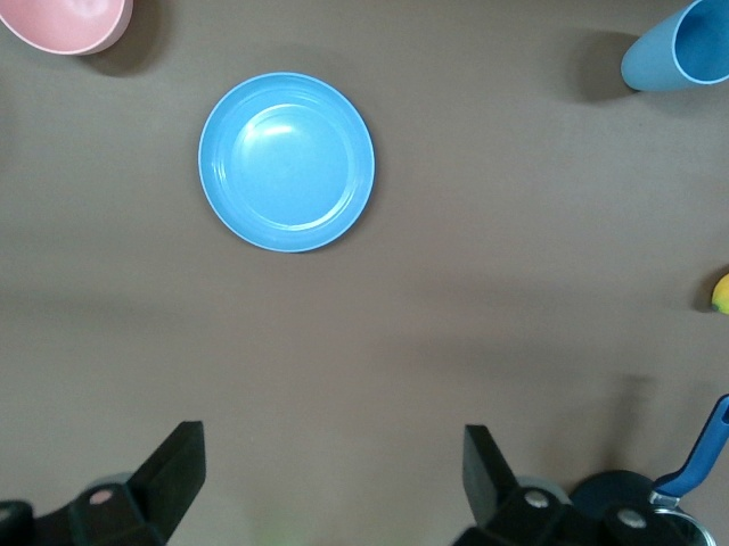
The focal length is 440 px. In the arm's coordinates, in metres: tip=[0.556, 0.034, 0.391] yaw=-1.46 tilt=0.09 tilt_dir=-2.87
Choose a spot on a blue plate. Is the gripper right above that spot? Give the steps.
Blue plate: pixel (287, 156)
Spot straight below the gripper: (351, 259)
Gap right in the picture: about -0.073 m
Gap up in the picture: about 0.125 m
Picture right, in the arm's axes = (cos(yaw), sin(yaw)) = (cos(-1.46), sin(-1.46)) = (0.111, -0.994)
Picture up, in the arm's axes = (-sin(yaw), cos(yaw)) = (0.994, 0.111)
Move = gap right * picture right + gap up * picture up = -0.073 * (0.111, -0.994) + 0.125 * (0.994, 0.111) = (0.116, 0.086) m
Target = tip + move = (0.556, 0.034) + (0.116, 0.086) = (0.672, 0.120) m
Distance to move = sqrt(0.116^2 + 0.086^2) = 0.144 m
Lined up (within 0.02 m)? 0.144 >= 0.02, so no
